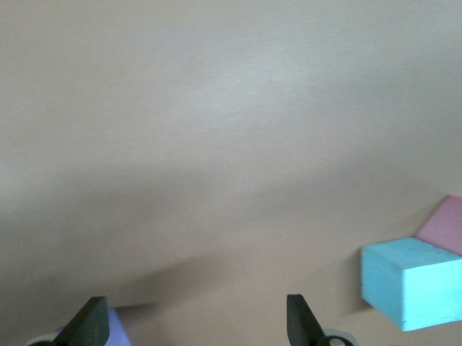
Q1. Distance, please: fingertips to the light blue block @ (x=413, y=278). Answer in millimeters.
A1. 204

